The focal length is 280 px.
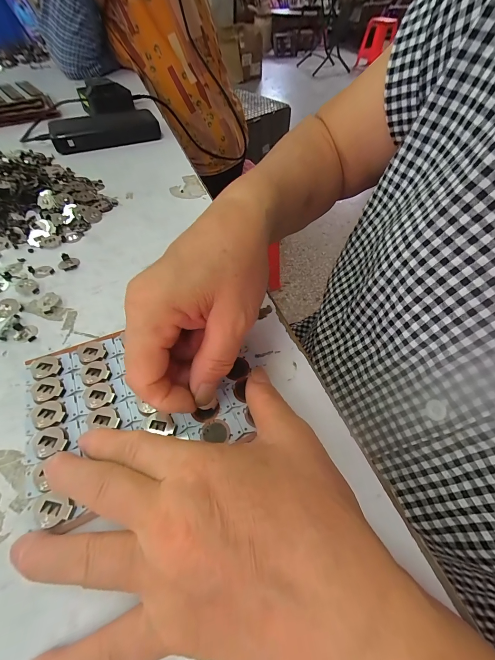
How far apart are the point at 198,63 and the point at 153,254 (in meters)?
0.692

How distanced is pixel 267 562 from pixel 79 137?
519 mm

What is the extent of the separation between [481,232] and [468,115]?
0.073 m

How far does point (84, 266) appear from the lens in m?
0.263

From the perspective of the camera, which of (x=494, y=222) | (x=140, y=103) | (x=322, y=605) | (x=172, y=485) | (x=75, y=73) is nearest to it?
(x=322, y=605)

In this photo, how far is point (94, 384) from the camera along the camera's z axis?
0.185 meters

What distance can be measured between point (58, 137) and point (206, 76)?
1.651 feet

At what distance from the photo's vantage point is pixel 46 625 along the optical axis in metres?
0.123

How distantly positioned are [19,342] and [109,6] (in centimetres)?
77.1

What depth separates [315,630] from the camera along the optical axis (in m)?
0.087

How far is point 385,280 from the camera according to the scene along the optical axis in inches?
7.53

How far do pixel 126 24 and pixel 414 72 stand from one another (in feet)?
2.372

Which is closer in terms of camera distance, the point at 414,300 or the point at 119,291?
the point at 414,300

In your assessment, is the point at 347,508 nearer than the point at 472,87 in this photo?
Yes

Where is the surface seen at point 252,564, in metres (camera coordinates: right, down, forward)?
(0.002, 0.082, 0.098)

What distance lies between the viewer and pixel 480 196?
0.477 ft

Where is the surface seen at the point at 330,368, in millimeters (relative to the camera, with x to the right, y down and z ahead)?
(73, 34, 243)

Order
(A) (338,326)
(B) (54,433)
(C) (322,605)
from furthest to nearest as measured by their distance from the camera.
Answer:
(A) (338,326)
(B) (54,433)
(C) (322,605)

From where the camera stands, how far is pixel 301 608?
3.52 inches

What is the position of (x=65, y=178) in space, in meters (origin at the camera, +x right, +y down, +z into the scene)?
(-0.217, -0.181, 0.332)

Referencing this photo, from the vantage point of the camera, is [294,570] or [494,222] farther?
[494,222]

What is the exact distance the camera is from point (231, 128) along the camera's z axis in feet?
2.586

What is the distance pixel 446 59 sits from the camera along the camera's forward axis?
0.170m
